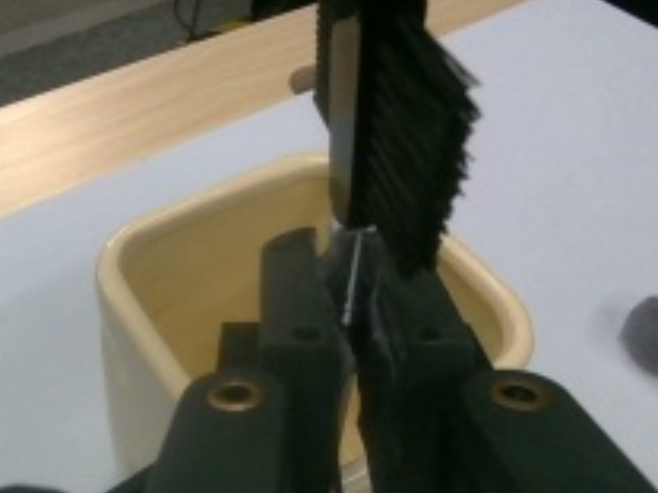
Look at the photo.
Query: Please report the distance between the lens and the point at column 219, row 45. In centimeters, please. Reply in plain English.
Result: The distance from the camera to the point at column 219, row 45 is 45.4 centimeters.
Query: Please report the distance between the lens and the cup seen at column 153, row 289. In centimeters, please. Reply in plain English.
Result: The distance from the camera to the cup seen at column 153, row 289 is 17.2 centimeters.
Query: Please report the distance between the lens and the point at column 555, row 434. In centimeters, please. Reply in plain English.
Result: The distance from the camera to the point at column 555, row 434 is 6.8 centimeters.
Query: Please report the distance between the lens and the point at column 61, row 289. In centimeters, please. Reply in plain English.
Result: The distance from the camera to the point at column 61, row 289 is 27.1 centimeters.
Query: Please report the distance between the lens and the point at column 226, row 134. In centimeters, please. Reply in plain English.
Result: The distance from the camera to the point at column 226, row 134 is 35.7 centimeters.
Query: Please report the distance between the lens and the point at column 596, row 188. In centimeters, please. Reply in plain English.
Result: The distance from the camera to the point at column 596, row 188 is 38.0 centimeters.
